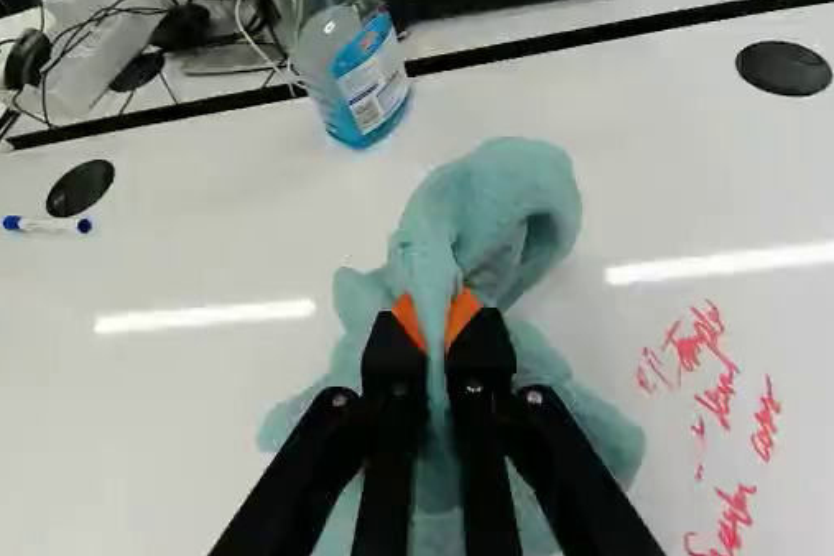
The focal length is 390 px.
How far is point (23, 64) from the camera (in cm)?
54.4
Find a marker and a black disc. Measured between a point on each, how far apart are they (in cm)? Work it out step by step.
Marker: pixel (13, 222), depth ≈ 44.4 cm
Black disc: pixel (782, 68), depth ≈ 41.5 cm
Offset across the image ≈ 87.9 cm
Depth offset = 44.4 - 41.5 = 2.9 cm
Straight-line distance = √(offset across the image² + depth offset²) = √(87.9² + 2.9²) = 87.9 cm
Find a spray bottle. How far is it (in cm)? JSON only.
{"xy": [346, 55], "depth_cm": 35.8}
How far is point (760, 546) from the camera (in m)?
0.224
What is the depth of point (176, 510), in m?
0.276
